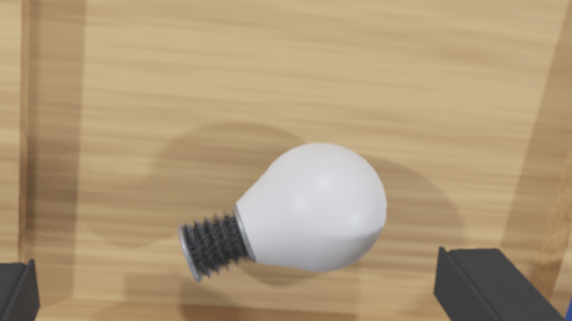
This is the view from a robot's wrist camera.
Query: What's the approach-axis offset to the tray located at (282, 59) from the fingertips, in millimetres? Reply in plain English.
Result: To be level with the tray located at (282, 59), the gripper must still advance 28 millimetres.
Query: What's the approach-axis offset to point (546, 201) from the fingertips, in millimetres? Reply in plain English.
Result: To be level with point (546, 201), the gripper must still advance 30 millimetres.
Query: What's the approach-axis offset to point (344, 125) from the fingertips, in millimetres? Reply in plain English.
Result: To be level with point (344, 125), the gripper must still advance 28 millimetres.
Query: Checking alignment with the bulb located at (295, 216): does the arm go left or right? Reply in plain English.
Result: Compared with the jaws, the bulb located at (295, 216) is off to the right.
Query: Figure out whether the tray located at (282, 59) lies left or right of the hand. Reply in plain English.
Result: To reach the tray located at (282, 59), the hand has to go right.
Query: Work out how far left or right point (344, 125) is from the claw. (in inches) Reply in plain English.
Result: Measured left/right from the fingertips, point (344, 125) sits 1.0 inches right.
